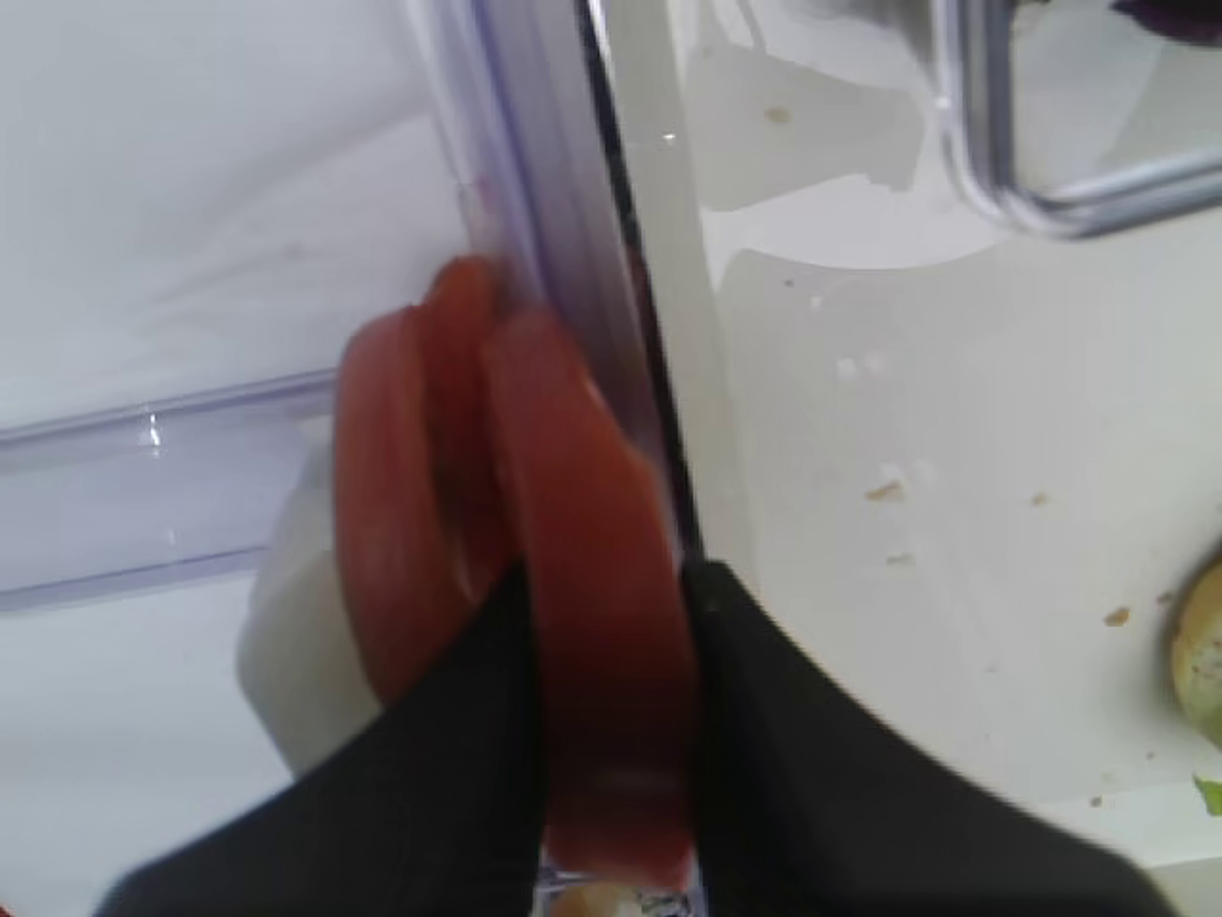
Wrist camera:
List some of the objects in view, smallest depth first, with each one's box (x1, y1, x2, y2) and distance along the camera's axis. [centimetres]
metal rack: [932, 0, 1222, 239], 7.4 cm
clear plastic container: [0, 0, 666, 609], 15.8 cm

